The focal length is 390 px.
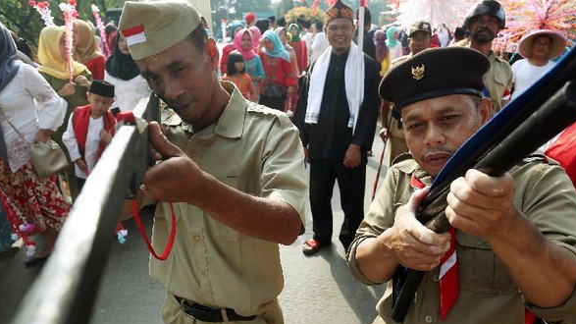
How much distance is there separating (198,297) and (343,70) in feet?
8.91

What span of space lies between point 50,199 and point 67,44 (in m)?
1.70

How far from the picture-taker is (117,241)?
14.1 feet

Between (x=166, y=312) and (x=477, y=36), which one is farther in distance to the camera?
(x=477, y=36)

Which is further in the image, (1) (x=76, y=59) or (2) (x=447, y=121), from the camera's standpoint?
(1) (x=76, y=59)

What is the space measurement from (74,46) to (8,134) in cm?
216

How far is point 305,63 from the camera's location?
10.6m

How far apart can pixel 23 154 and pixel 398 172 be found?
11.4 feet

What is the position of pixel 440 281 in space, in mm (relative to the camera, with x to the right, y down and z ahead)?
(500, 392, 1226)

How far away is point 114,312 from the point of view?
317 centimetres

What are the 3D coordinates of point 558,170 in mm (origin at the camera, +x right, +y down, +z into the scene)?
(857, 26, 1172)

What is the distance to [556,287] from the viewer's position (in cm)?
91

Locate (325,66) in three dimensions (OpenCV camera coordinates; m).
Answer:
(0.37, -0.92, 3.77)

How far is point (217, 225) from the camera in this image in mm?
1524

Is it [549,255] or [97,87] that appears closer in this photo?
[549,255]

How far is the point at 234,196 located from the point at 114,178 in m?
0.47

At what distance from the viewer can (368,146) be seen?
3.56 m

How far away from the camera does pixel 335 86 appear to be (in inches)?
146

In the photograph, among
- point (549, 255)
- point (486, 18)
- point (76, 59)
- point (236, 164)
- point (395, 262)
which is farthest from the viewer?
point (76, 59)

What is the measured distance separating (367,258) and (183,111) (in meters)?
0.84

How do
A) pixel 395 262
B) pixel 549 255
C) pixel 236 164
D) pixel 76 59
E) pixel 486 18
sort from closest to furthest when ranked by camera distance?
pixel 549 255 → pixel 395 262 → pixel 236 164 → pixel 486 18 → pixel 76 59

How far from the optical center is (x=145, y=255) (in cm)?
394

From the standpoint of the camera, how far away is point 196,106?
4.81 ft
